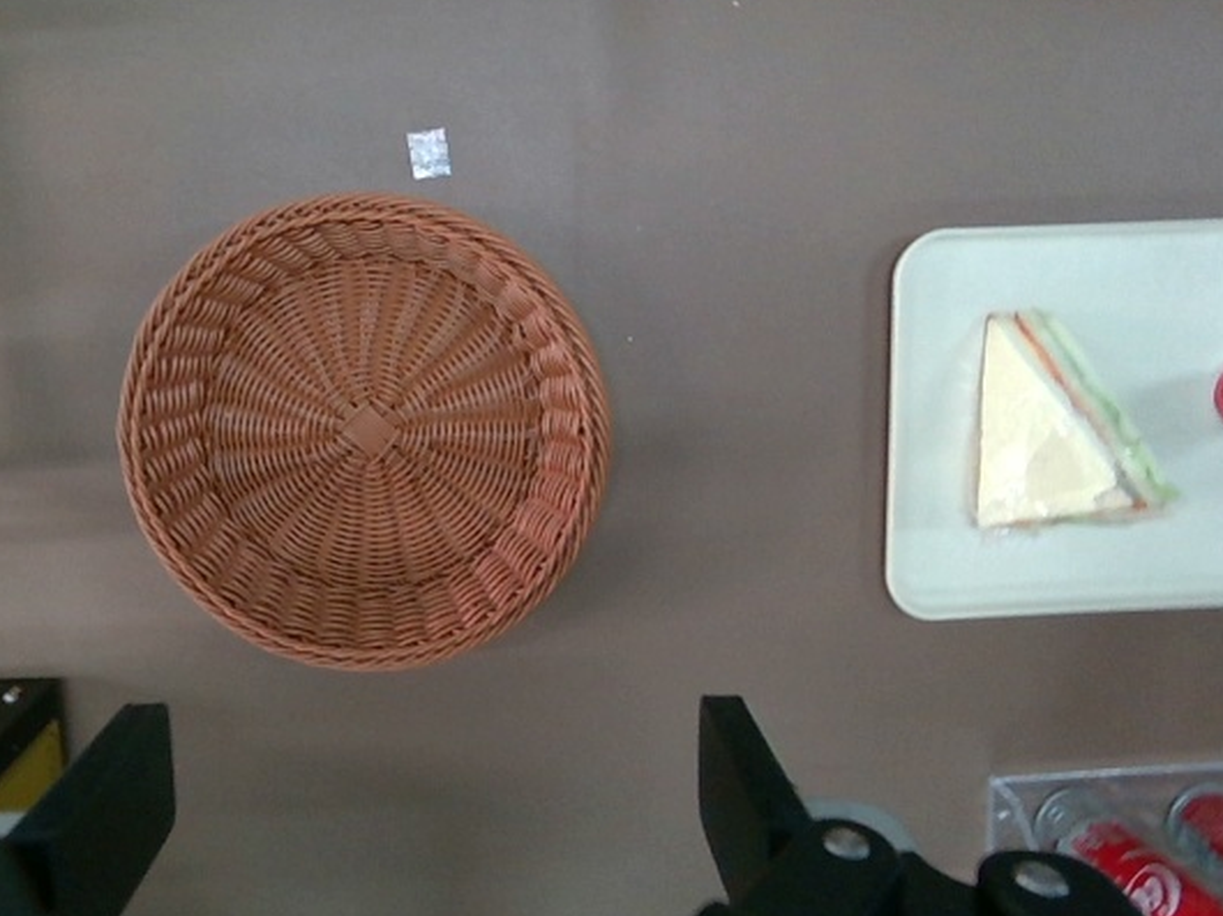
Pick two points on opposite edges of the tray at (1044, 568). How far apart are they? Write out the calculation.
Actual size ≈ 26.7 cm
Edge pixels: (1055, 227), (1055, 614)
Size in the image = 614 − 227 = 387 px
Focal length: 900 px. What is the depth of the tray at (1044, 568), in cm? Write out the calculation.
Distance from the camera = focal length × actual size ÷ size in the image = 900 × 26.7 ÷ 387 = 62.1 cm
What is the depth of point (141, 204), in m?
0.575
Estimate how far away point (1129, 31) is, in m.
0.574
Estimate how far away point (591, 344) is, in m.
0.536
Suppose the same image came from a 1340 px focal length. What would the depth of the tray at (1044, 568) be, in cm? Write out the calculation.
Distance from the camera = focal length × actual size ÷ size in the image = 1340 × 26.7 ÷ 387 = 92.4 cm
